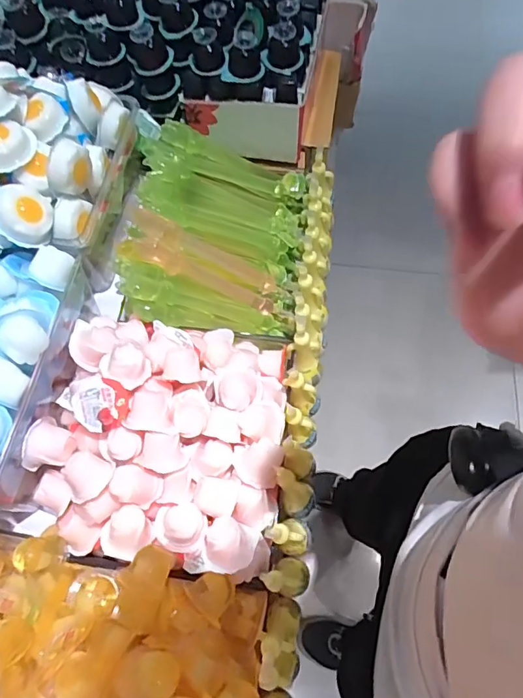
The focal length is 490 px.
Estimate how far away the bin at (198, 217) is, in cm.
71.2
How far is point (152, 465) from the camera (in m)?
0.521
